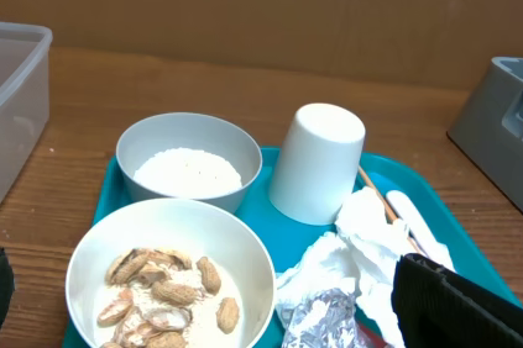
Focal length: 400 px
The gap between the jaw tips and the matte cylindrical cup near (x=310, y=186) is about 24 centimetres.
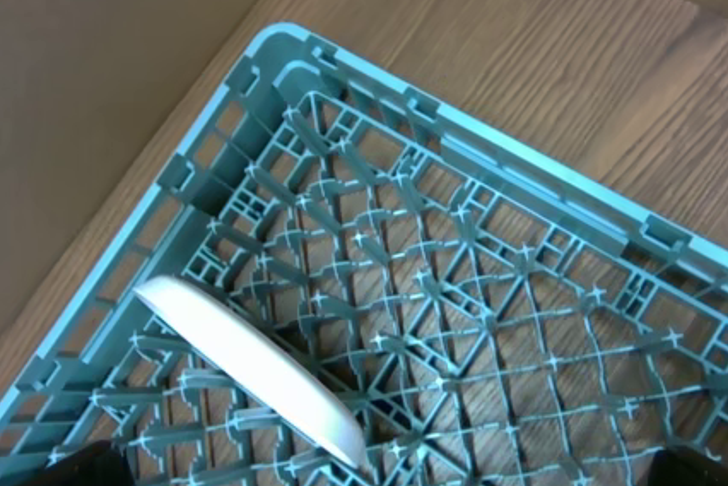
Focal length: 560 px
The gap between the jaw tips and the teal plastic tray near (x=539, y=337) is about 37 centimetres.
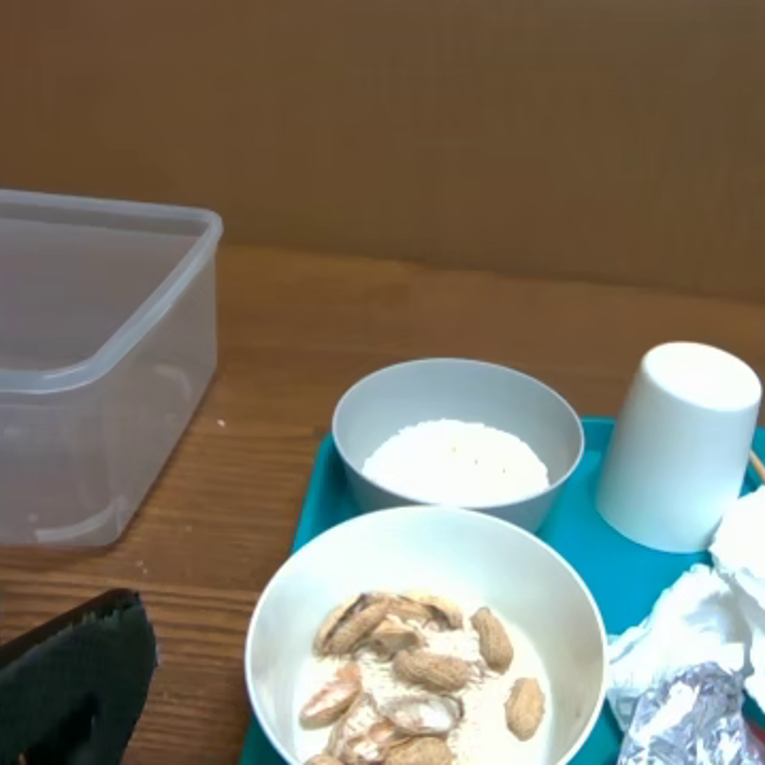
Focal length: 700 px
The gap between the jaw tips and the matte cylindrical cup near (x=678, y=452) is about 24 centimetres.
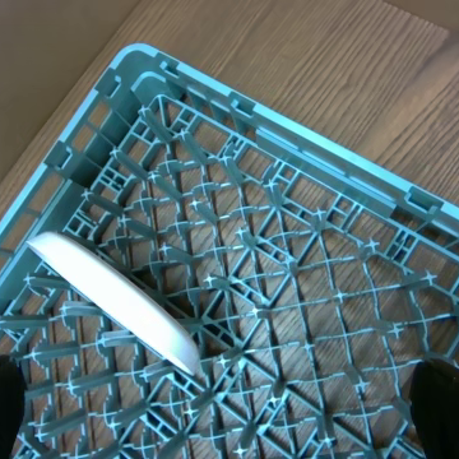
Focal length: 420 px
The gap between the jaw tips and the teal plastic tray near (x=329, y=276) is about 36 centimetres.
